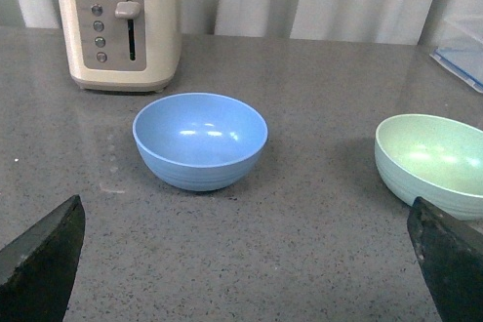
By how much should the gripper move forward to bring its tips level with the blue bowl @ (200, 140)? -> 299 mm
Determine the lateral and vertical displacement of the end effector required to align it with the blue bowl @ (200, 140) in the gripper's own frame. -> left by 15 mm, down by 164 mm
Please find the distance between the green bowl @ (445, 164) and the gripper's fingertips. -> 396 mm
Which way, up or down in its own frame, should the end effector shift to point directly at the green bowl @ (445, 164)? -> down
